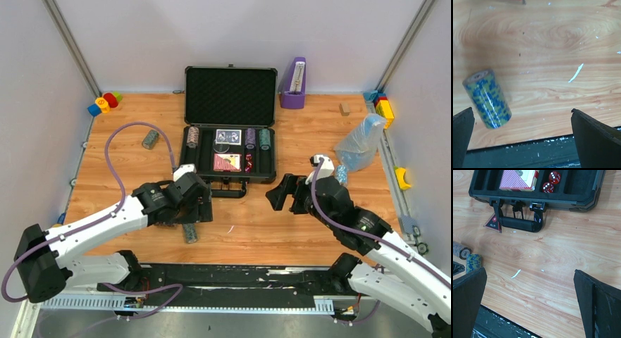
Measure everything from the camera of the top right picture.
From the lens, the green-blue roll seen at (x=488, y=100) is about 19.7 cm away.
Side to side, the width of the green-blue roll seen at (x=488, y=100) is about 3.6 cm.
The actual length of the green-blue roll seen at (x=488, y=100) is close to 7.3 cm.
